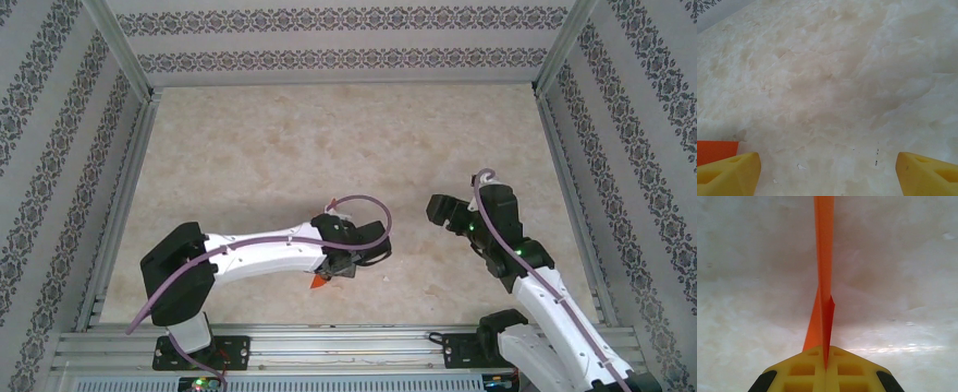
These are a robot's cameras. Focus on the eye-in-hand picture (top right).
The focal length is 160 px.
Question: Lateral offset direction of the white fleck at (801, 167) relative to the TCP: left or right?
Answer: left

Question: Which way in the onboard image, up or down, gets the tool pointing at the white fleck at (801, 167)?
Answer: down

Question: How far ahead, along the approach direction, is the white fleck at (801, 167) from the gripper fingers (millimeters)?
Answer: roughly 107 mm

